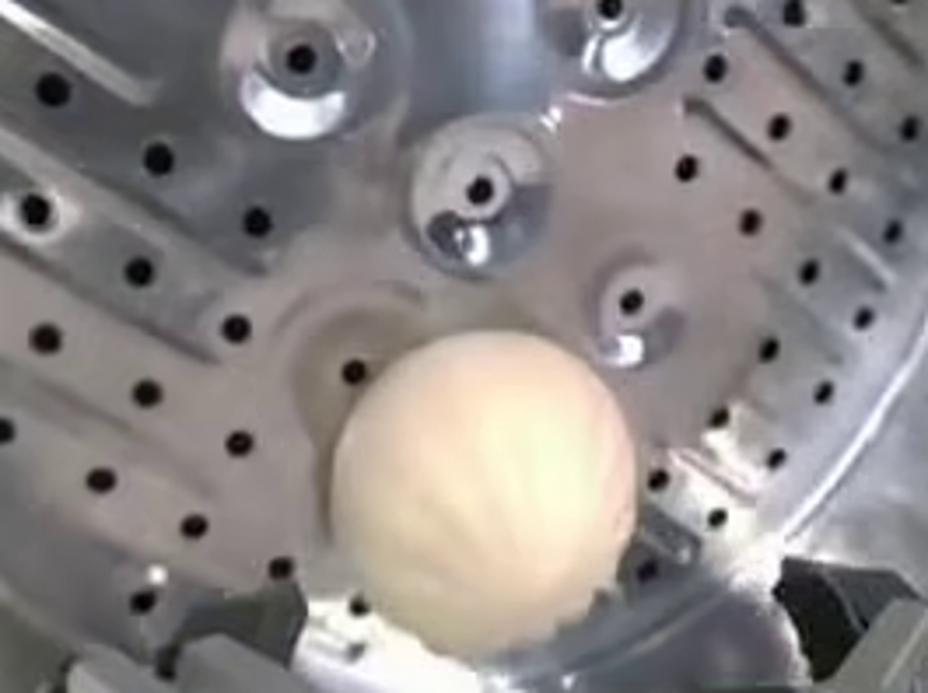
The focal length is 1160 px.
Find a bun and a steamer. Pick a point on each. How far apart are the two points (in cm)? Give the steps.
Bun: at (478, 502), depth ≈ 23.4 cm
Steamer: at (411, 120), depth ≈ 25.0 cm
Offset across the image ≈ 8.1 cm
Depth offset = 25.0 - 23.4 = 1.6 cm
Total distance = √(offset across the image² + depth offset²) = √(8.1² + 1.6²) = 8.3 cm
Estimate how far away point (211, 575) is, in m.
0.271
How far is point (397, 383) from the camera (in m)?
0.251
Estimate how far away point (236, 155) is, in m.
0.241
